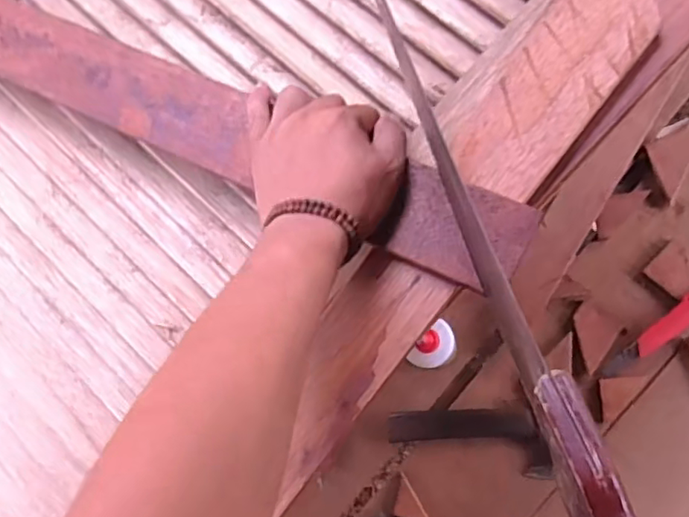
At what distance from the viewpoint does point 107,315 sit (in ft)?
1.628

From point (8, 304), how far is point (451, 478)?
660 mm

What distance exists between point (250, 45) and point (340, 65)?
7.9cm

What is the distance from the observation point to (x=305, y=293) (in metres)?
0.326

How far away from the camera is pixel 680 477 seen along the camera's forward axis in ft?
2.711

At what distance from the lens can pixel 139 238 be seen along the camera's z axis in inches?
19.77

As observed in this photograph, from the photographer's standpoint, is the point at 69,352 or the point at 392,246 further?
the point at 69,352

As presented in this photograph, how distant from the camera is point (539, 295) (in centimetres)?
86.1

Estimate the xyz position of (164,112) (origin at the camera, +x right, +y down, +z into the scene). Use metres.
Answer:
(-0.138, -0.109, 0.465)

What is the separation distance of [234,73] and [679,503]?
0.818m

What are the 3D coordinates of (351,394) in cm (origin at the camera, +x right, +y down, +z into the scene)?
(0.5, 9.6, 41.0)

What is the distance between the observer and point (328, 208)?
37.2 cm

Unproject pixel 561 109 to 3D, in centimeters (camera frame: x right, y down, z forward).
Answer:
(14.4, -9.8, 41.2)

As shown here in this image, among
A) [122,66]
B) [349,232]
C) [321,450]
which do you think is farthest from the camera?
[122,66]

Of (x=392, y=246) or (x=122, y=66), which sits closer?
(x=392, y=246)

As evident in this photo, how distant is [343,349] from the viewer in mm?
419

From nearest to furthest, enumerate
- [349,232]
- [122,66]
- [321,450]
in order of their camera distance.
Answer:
[349,232] → [321,450] → [122,66]

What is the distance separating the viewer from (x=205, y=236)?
0.490 metres

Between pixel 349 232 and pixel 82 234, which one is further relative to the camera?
pixel 82 234

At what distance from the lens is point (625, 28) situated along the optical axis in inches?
16.15

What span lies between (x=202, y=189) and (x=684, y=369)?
2.343 ft

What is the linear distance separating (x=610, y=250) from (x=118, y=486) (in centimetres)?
80.8

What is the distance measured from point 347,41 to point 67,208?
0.904 feet
